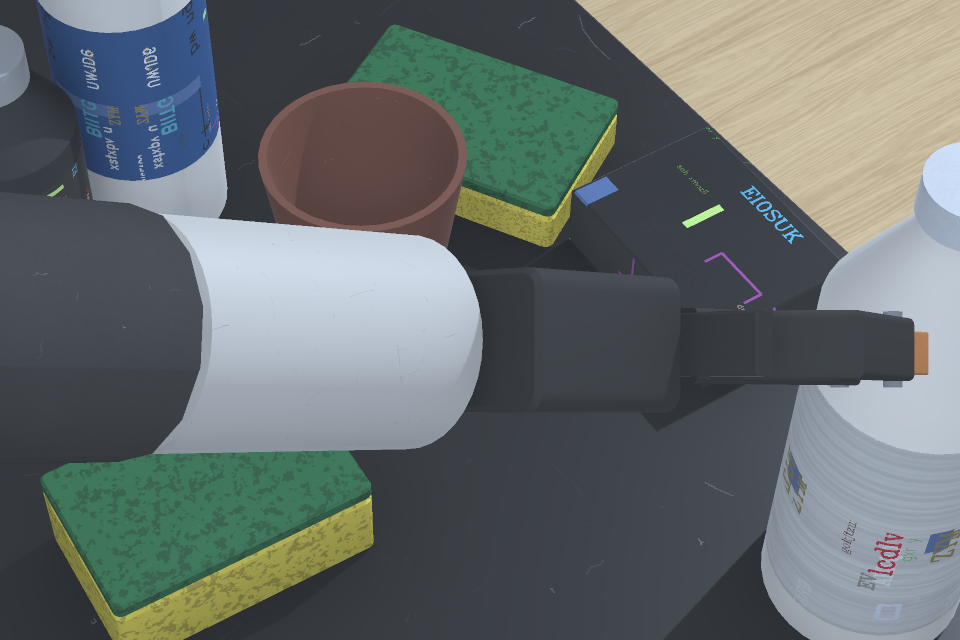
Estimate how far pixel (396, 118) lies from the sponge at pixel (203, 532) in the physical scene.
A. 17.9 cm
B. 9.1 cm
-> A
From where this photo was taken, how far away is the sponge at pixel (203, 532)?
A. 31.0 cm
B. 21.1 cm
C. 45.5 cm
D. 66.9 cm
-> D
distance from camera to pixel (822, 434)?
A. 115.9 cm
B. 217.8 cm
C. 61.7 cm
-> C
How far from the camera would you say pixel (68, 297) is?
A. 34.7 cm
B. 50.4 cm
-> A
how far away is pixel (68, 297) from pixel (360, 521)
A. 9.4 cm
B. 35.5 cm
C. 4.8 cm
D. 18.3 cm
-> B
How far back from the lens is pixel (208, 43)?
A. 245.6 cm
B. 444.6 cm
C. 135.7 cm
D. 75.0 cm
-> D
